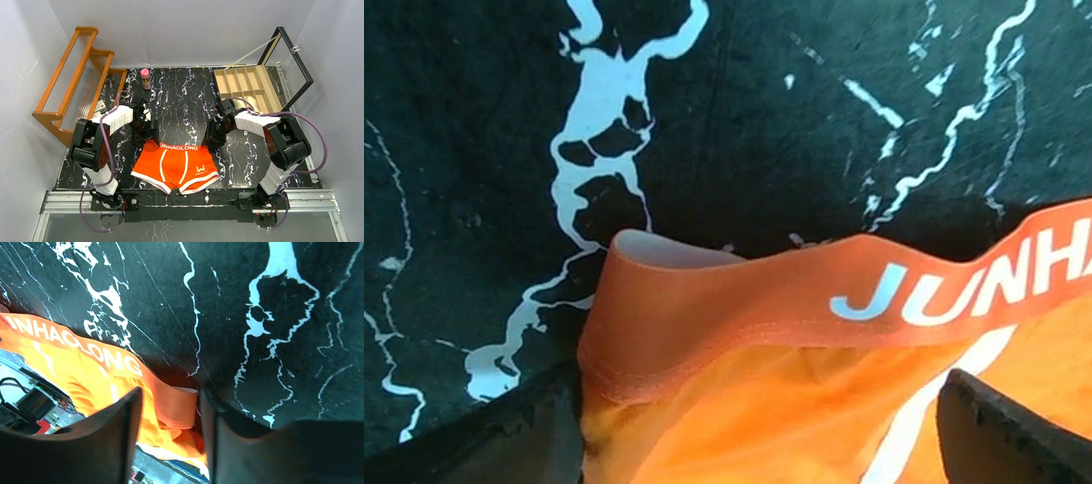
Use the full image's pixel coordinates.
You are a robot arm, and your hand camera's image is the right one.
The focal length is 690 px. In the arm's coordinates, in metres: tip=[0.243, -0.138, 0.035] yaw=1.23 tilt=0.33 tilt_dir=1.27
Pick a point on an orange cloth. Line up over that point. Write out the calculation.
Orange cloth: pixel (777, 443)
Spot straight below the gripper: (750, 347)
Gap right in the image: about 0.005 m
Gap up in the image: about -0.045 m
Image right, in the arm's axes = (cos(yaw), sin(yaw)) = (cos(1.23), sin(1.23)) = (0.334, 0.942)
Image up, in the arm's axes = (-sin(yaw), cos(yaw)) = (-0.942, 0.334)
Move = gap right * image right + gap up * image up = 0.005 * (0.334, 0.942) + (-0.045) * (-0.942, 0.334) = (0.044, -0.010) m
Target = tip + move = (0.243, -0.138) + (0.044, -0.010) = (0.287, -0.148) m
Distance to move = sqrt(0.044^2 + (-0.010)^2) = 0.045 m
Lined up to begin with (within 0.02 m)? 0.045 >= 0.02, so no
